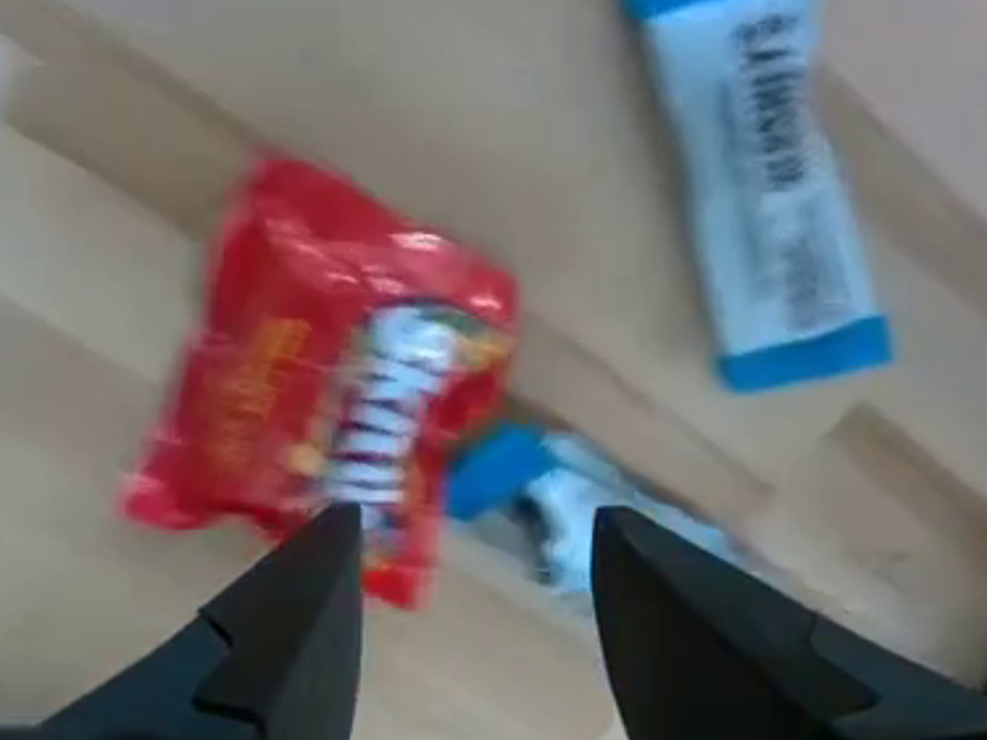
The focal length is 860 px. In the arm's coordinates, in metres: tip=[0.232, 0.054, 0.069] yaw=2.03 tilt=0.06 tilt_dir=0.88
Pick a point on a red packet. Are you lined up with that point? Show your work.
Red packet: at (356, 338)
Going straight down, the gripper lands at: (467, 372)
Error right in the picture ≈ -0.021 m
Error up in the picture ≈ 0.007 m
Picture right, in the arm's axes = (cos(yaw), sin(yaw)) = (cos(2.03), sin(2.03)) = (-0.443, 0.896)
Picture up, in the arm's axes = (-sin(yaw), cos(yaw)) = (-0.896, -0.443)
Move = error right × picture right + error up × picture up = -0.021 × (-0.443, 0.896) + 0.007 × (-0.896, -0.443) = (0.003, -0.022) m
New position = tip + move = (0.232, 0.054) + (0.003, -0.022) = (0.235, 0.032) m
Distance to move = √(0.003² + (-0.022)²) = 0.022 m
Lined up (within 0.02 m)? 0.022 ≥ 0.02, so no
